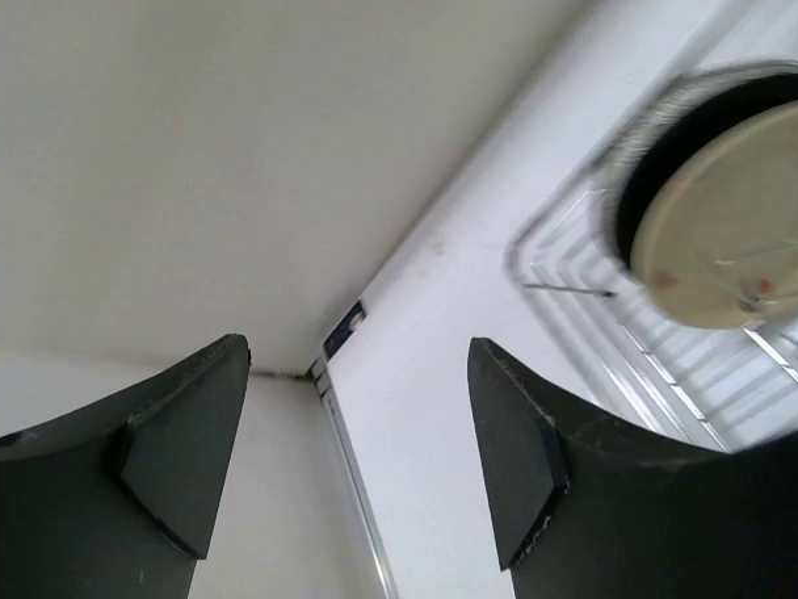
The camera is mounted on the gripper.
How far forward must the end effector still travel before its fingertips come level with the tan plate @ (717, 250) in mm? 143 millimetres.
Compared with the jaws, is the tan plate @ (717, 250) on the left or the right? Right.
